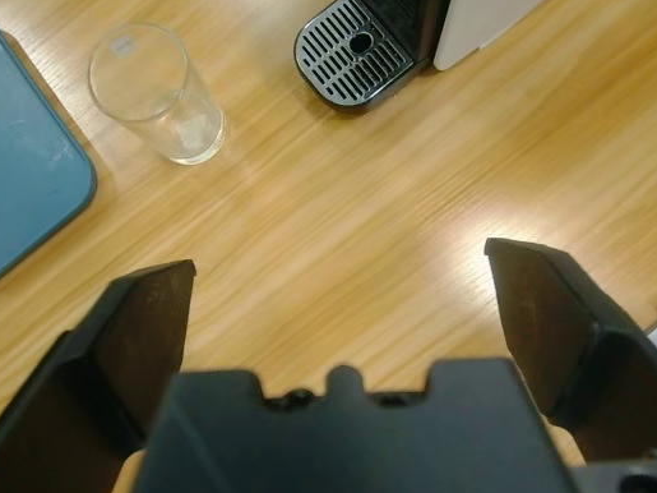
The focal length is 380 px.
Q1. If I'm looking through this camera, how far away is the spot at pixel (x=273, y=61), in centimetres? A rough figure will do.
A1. 36 cm

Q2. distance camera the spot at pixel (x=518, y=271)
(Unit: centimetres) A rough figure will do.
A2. 10 cm

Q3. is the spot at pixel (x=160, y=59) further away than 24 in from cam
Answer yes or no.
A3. no

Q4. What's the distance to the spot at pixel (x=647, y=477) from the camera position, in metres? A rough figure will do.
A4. 0.04 m

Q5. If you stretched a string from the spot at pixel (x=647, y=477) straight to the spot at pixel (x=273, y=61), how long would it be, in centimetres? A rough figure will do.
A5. 38 cm

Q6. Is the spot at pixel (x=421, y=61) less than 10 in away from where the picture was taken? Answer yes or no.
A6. no

